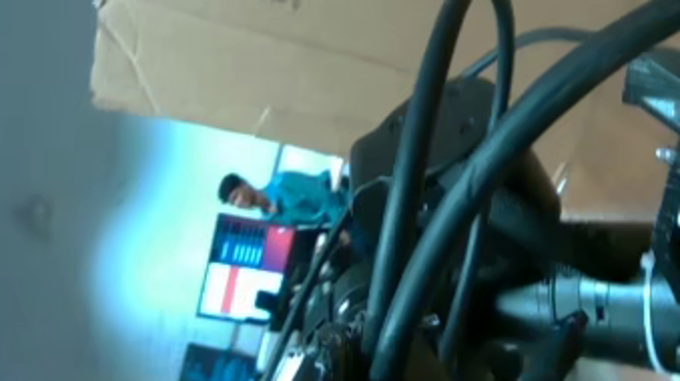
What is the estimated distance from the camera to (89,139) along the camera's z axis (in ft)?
13.054

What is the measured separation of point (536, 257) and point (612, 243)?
0.030 m

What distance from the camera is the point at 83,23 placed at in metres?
3.706

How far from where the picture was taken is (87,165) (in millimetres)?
4046

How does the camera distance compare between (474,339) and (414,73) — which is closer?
(474,339)

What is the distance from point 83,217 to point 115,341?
899 millimetres

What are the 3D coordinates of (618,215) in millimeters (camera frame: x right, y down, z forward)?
(340, 31, 774)

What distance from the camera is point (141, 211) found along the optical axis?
13.679 ft

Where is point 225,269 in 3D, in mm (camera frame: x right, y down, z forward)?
(-680, 470, 4083)

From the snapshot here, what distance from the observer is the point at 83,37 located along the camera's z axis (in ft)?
12.261

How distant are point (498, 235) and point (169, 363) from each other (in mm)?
4627

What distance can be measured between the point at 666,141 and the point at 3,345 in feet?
15.367

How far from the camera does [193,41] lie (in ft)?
2.686

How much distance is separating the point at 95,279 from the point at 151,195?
0.696 m

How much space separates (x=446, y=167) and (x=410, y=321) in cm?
15.2

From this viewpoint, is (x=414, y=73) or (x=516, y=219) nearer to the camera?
(x=516, y=219)

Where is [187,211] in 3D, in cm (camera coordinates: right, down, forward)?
(-93.6, 12.1, 416.9)

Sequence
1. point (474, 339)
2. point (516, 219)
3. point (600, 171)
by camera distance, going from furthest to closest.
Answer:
point (600, 171) → point (474, 339) → point (516, 219)

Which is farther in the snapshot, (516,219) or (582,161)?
(582,161)

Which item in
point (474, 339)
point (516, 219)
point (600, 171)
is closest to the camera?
point (516, 219)

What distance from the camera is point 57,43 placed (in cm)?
375.0

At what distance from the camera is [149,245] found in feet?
13.963

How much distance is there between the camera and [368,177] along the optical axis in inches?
9.97
